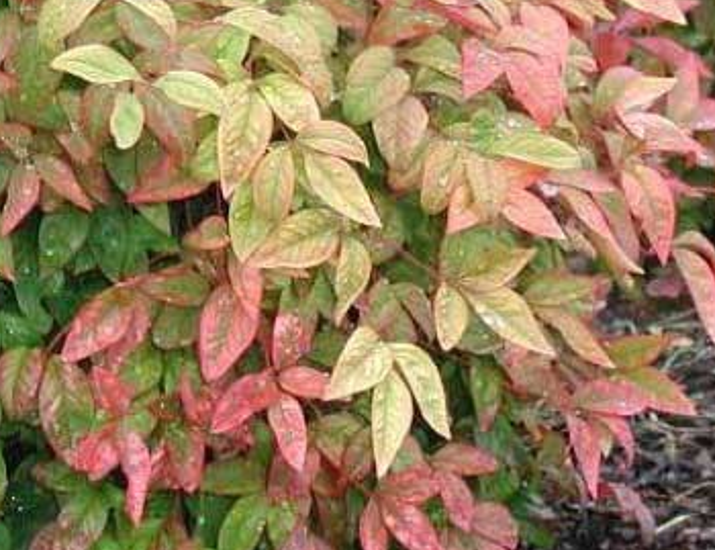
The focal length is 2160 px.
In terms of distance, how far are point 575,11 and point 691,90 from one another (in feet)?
0.98

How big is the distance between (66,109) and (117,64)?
173mm

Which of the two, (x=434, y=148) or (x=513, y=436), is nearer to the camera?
(x=434, y=148)

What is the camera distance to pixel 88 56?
218cm

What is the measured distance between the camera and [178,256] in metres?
2.50

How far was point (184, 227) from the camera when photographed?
253 cm

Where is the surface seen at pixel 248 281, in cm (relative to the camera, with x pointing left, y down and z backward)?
(12, 1, -235)

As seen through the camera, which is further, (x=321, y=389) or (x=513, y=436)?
(x=513, y=436)

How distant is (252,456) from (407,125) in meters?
0.44

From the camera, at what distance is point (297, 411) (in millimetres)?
2387

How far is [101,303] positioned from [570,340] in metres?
0.57

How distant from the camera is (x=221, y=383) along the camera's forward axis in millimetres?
2448

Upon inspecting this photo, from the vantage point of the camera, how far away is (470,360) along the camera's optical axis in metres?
2.64

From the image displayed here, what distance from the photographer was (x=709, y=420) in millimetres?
3645

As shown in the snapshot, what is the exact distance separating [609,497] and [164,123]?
125 cm

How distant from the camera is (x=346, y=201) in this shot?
223 centimetres

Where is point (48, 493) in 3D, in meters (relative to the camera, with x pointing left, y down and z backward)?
(0.37, 0.26, -2.60)

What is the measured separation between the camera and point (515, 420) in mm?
2803

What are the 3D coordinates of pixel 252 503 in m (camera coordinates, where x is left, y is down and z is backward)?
(0.12, 0.27, -2.52)

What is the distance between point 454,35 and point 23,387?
2.10 ft
